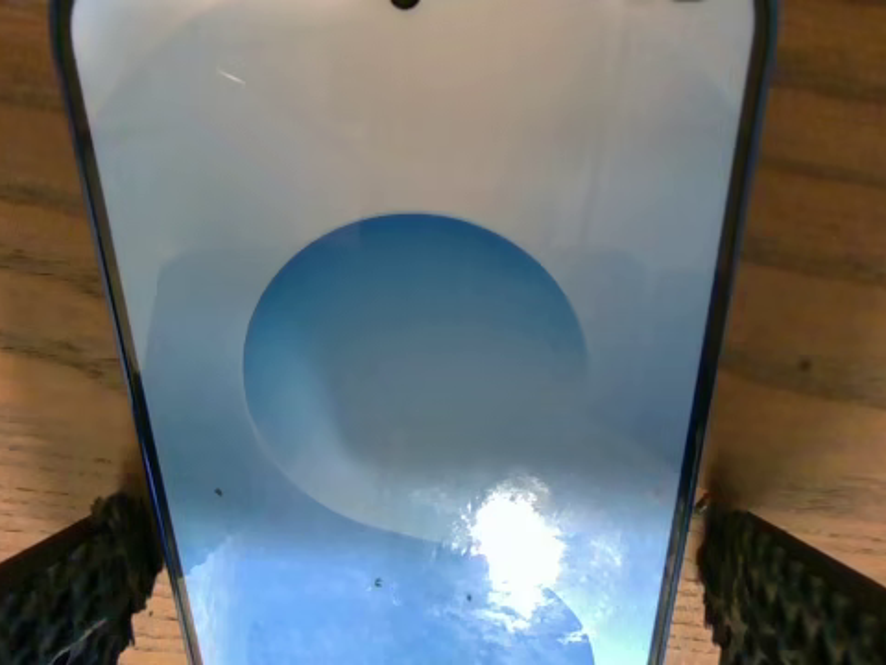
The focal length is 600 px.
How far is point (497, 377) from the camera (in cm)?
7.5
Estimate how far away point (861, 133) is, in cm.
7.2
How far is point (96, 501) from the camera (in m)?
0.091
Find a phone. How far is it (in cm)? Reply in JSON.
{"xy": [416, 187], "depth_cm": 6.6}
